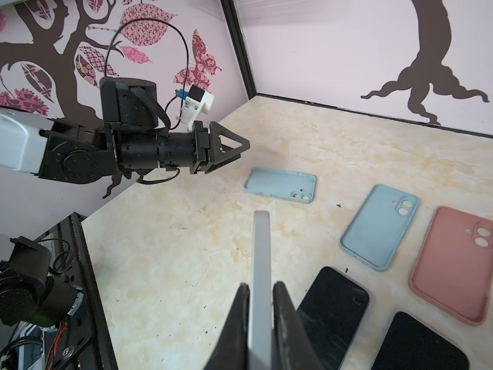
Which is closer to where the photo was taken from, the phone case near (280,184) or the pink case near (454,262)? The pink case.
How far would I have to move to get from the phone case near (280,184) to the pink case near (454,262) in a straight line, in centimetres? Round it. 31 cm.
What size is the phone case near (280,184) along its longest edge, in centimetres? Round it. 17 cm.
